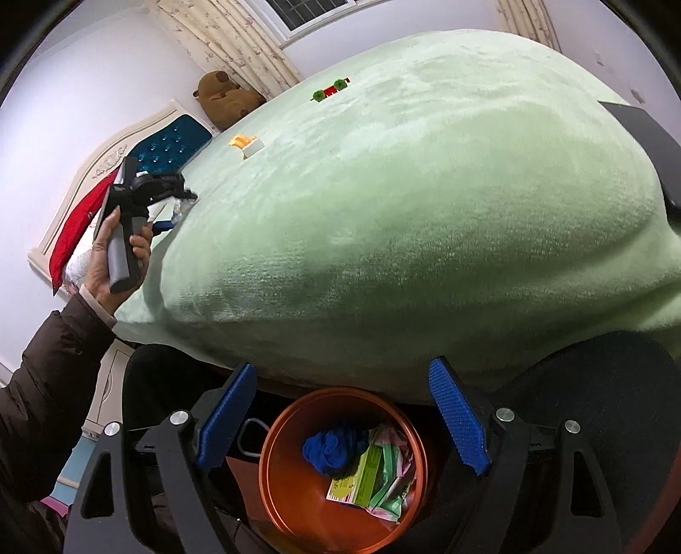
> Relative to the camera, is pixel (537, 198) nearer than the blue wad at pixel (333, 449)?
Yes
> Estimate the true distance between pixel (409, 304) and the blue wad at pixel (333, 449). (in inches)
13.1
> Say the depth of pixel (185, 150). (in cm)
162.4
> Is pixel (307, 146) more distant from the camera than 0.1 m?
Yes
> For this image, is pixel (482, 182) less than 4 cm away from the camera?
No
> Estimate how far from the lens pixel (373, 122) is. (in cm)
15.5
